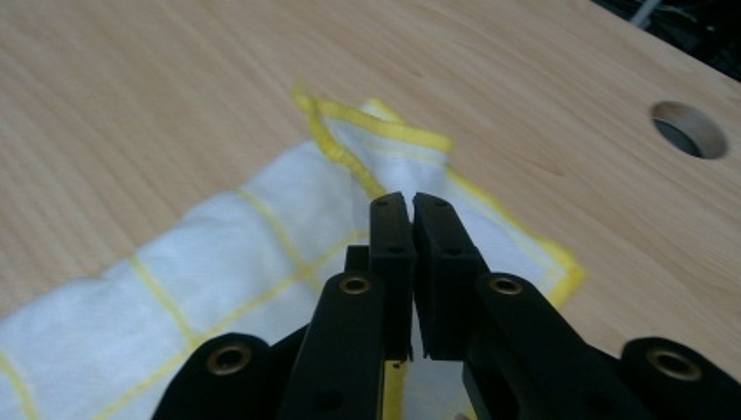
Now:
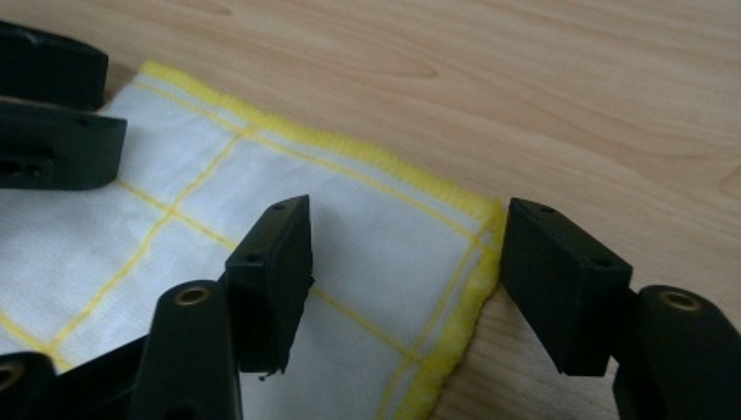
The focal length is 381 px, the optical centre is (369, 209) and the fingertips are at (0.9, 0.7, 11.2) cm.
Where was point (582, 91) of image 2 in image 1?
[657, 220]
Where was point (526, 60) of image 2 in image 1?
[624, 186]
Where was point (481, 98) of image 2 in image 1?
[589, 202]
